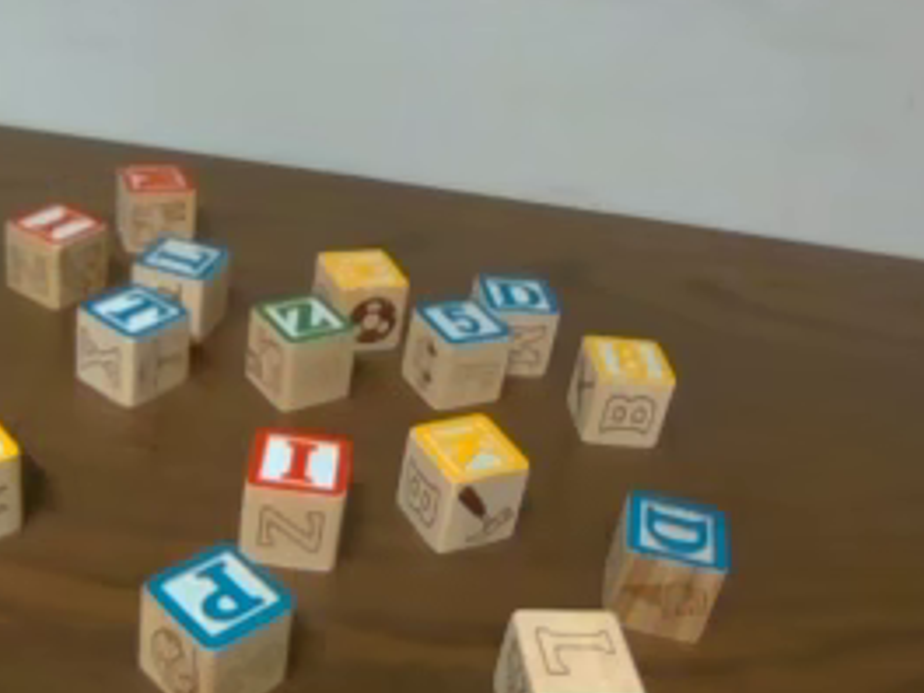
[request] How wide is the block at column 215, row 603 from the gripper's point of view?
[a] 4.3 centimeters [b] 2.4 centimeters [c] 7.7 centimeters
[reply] a
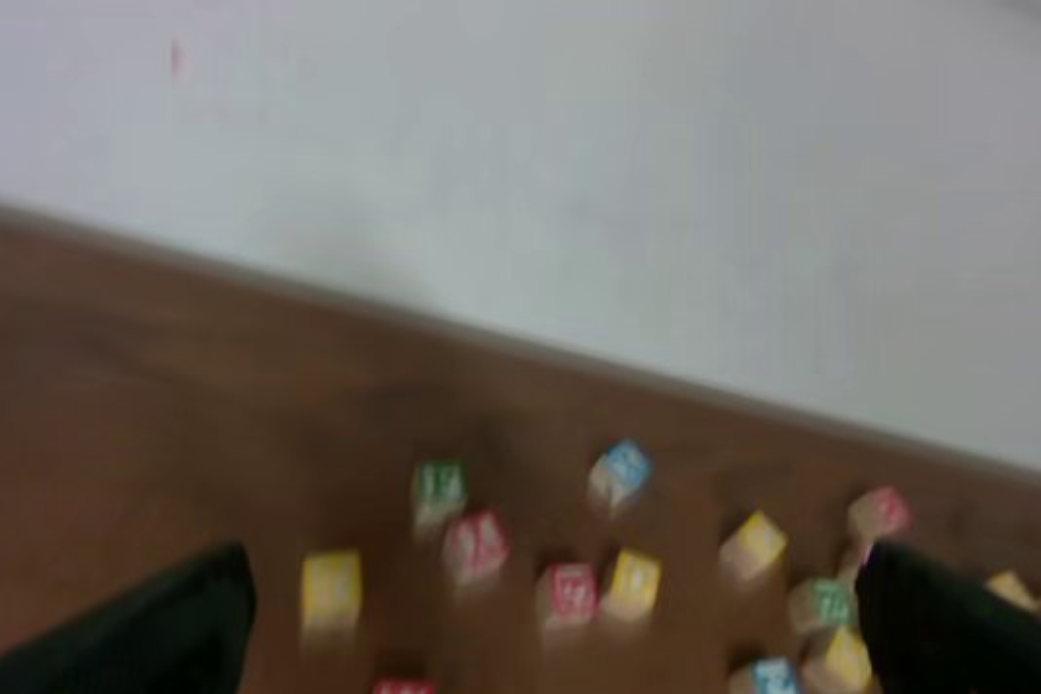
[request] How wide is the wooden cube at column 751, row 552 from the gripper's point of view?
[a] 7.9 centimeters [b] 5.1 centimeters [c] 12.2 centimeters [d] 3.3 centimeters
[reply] d
